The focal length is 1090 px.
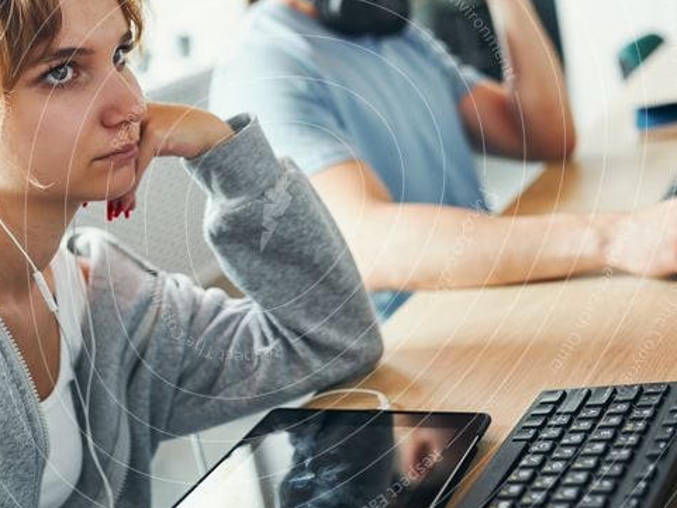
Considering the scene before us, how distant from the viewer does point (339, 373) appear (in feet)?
2.10

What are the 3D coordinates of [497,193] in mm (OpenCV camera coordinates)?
(129, -49, 895)

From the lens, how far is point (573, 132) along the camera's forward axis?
879mm

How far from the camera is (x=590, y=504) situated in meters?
0.41

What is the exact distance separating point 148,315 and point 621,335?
284 mm

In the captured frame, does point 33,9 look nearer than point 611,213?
Yes

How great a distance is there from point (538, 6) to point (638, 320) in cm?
38

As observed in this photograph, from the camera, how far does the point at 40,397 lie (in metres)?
0.62

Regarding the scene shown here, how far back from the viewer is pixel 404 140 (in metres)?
0.77

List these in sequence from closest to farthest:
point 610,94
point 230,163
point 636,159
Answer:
point 230,163
point 636,159
point 610,94

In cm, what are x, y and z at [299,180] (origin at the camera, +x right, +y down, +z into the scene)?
(-2, -4, 66)

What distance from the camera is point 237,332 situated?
0.67m

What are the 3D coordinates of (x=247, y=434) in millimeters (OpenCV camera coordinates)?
(-51, 100, 602)

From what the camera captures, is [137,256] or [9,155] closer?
[9,155]

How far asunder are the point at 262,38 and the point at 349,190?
12cm

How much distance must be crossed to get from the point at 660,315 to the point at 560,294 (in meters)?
0.07

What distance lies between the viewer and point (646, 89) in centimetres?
106

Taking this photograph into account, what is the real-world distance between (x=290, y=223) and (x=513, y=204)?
206 mm

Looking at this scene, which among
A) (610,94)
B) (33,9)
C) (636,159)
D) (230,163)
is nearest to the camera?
(33,9)

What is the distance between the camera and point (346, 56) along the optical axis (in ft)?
2.44

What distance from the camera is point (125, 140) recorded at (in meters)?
0.61

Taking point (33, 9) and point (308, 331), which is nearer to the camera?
point (33, 9)

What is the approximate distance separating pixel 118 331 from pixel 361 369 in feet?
0.51
